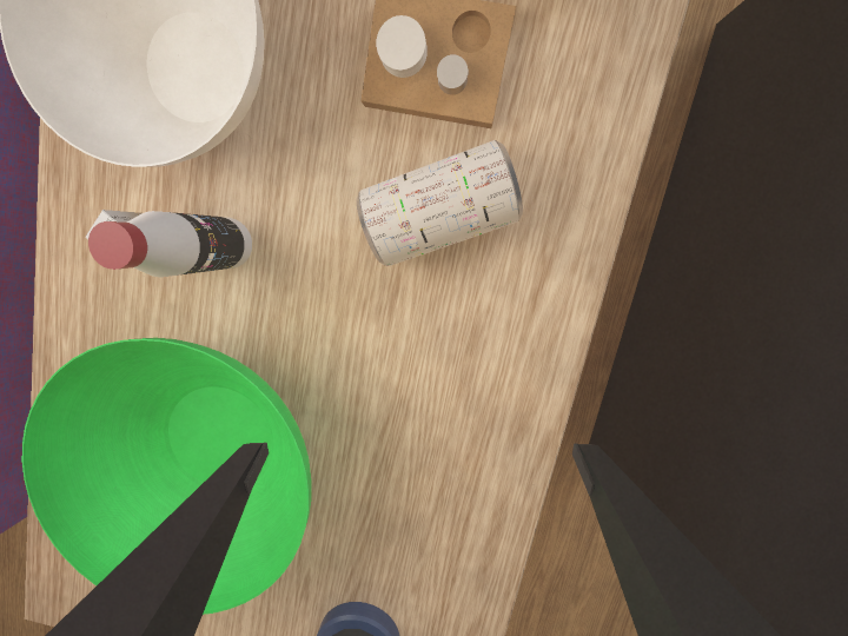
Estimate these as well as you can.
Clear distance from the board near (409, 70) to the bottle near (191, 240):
15.4 cm
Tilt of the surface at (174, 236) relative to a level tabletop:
69 degrees
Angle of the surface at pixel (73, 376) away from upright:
20 degrees
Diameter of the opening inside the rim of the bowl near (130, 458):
24.5 cm
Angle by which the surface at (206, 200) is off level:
0 degrees
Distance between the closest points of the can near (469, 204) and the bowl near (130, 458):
13.4 cm
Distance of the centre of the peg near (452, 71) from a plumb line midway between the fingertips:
18.7 cm
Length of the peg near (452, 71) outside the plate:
1.6 cm
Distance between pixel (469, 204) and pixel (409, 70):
12.1 cm
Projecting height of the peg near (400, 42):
1.7 cm
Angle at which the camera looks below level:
79 degrees
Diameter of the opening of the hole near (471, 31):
3.1 cm
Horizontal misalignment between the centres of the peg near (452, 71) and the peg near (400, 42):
4.5 cm
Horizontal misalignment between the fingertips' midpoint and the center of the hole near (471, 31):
22.2 cm
